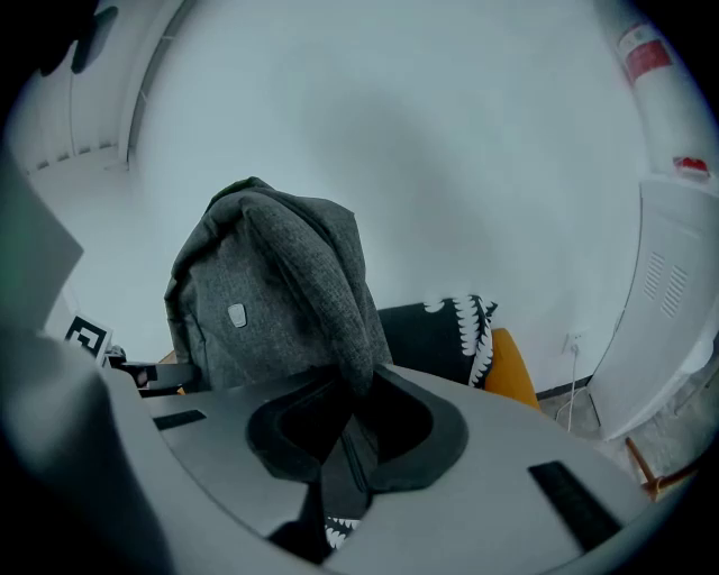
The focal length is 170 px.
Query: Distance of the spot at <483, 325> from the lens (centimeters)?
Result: I'd estimate 32.3 cm.
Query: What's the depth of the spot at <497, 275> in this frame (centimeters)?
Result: Estimated at 32.6 cm.
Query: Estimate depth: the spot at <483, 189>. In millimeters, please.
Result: I'd estimate 261 mm.
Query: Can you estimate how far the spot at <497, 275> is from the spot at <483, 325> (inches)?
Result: ~4.6 in
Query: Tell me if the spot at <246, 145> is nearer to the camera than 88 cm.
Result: Yes.
